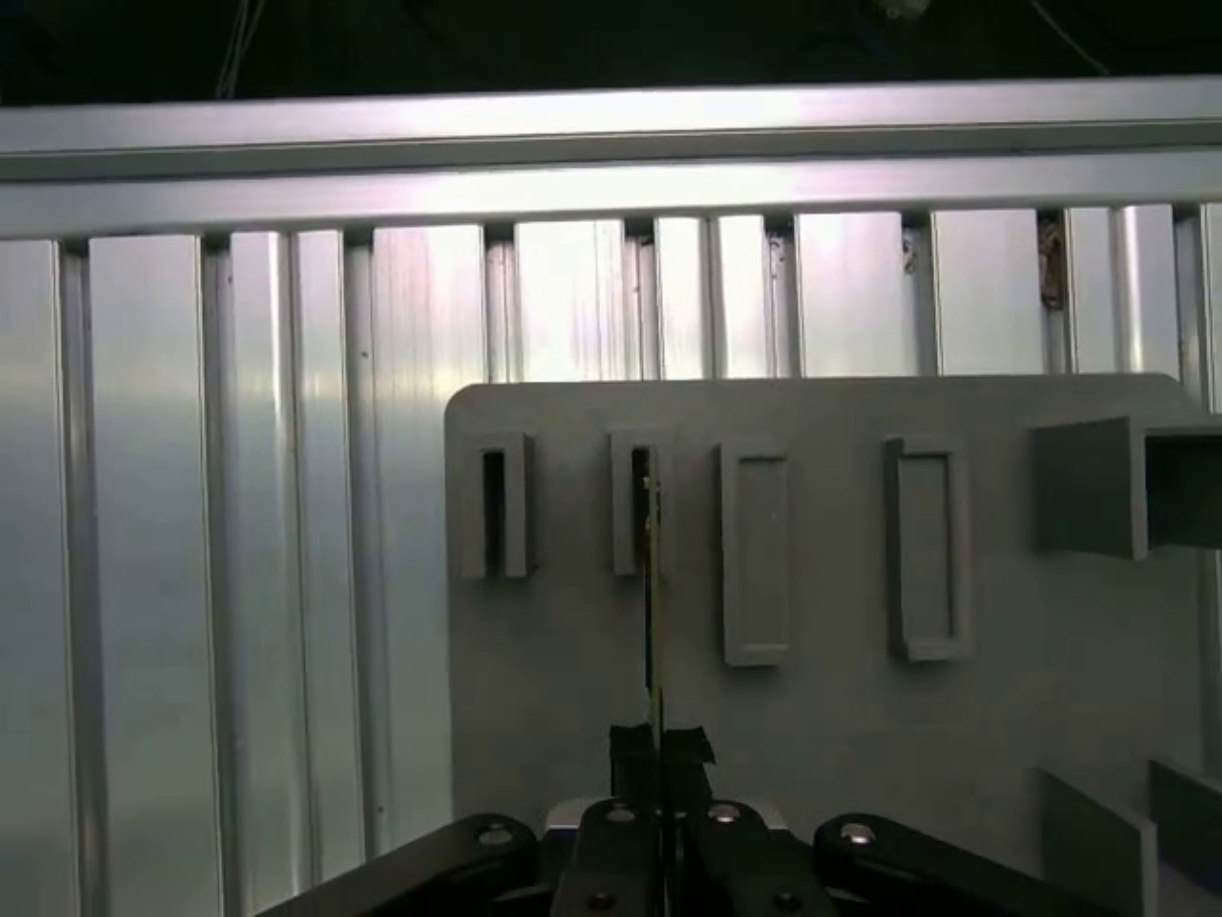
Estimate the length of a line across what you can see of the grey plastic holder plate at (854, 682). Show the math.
Real size ≈ 20.6 cm
Edge pixels: (451, 624), (1196, 624)
Apparent size = 1196 - 451 = 745 px
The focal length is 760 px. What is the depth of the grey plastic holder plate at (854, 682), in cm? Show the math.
Distance = focal length * real size / apparent size = 760 * 20.6 / 745 = 21.0 cm
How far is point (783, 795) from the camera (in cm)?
20.4
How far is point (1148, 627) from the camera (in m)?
0.207
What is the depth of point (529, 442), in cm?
20.0
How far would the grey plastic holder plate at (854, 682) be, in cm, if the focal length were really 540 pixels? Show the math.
Distance = focal length * real size / apparent size = 540 * 20.6 / 745 = 14.9 cm
